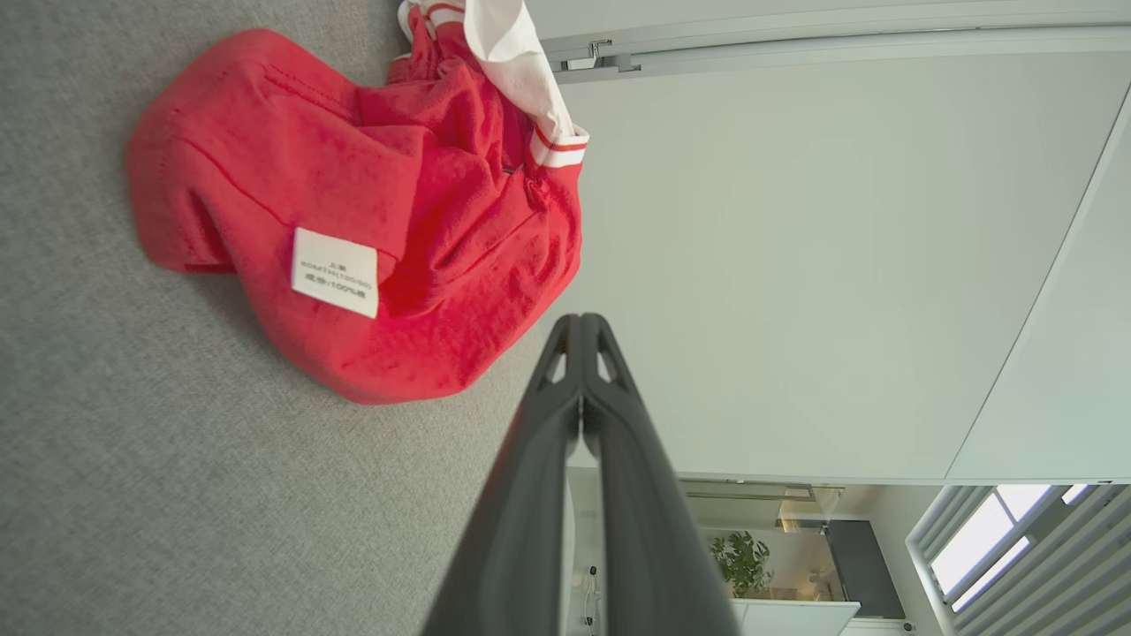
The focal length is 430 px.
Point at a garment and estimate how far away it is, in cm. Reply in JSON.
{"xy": [388, 230], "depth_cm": 14.5}
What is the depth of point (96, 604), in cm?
10.3
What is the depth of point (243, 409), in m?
0.136
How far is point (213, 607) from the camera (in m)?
0.131
